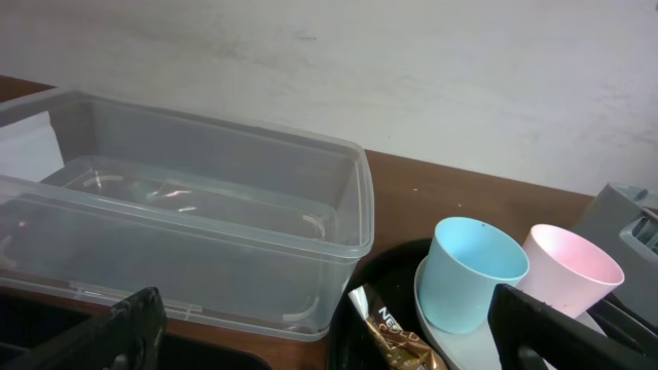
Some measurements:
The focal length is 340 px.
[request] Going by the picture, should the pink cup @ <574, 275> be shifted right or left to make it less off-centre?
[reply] left
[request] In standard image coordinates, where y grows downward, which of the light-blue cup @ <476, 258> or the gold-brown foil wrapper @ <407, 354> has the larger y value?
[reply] the gold-brown foil wrapper
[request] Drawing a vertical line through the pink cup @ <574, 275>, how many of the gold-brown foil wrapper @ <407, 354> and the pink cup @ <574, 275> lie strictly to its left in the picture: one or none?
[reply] one
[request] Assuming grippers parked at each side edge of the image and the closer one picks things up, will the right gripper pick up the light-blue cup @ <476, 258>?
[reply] yes
